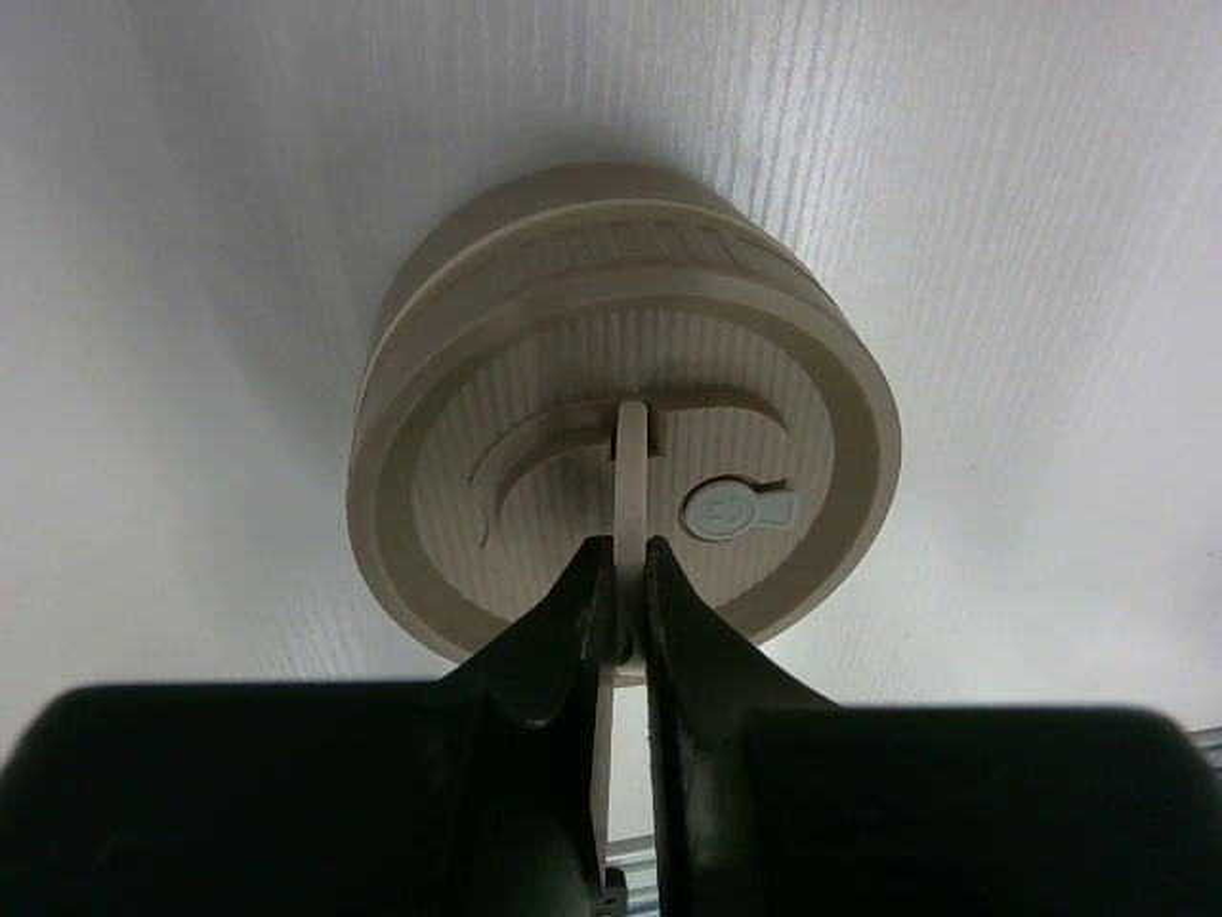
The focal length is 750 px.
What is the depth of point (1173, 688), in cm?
40.2
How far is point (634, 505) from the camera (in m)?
0.135
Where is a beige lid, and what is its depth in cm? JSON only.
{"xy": [587, 287], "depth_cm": 12.3}
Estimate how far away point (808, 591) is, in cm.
17.6
